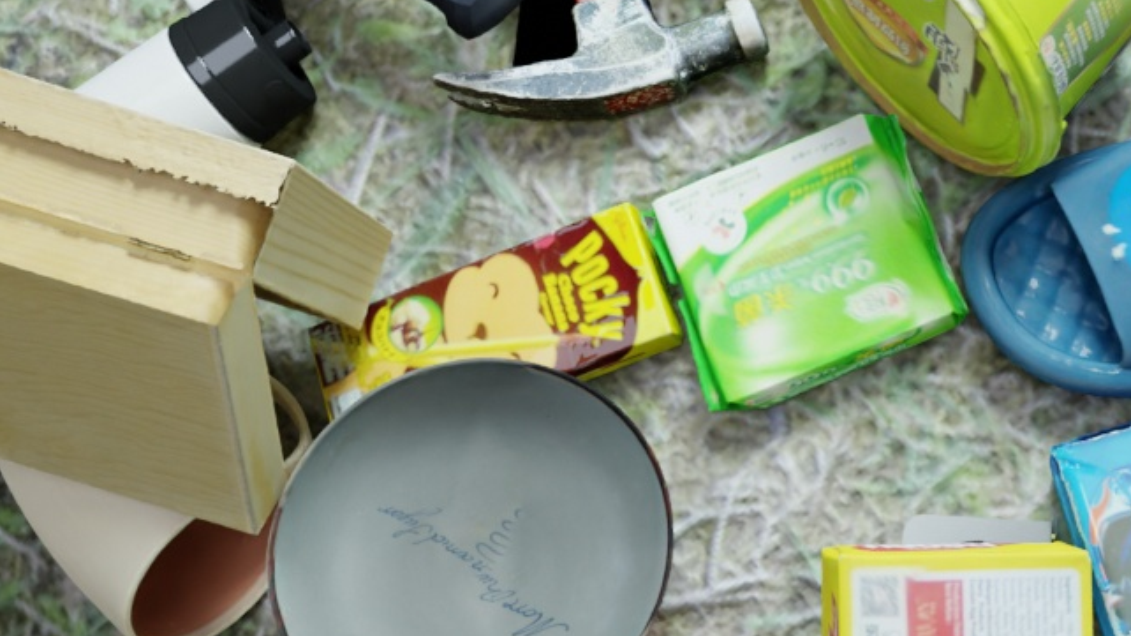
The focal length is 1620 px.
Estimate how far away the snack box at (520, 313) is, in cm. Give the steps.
Edges: (324, 403), (662, 270)
True size: about 15.1 cm
Apparent size = sqrt((662 - 324)^2 + (403 - 270)^2) = 363 px
Distance from the camera = focal length * true size / apparent size = 1620 * 15.1 / 363 = 67.4 cm
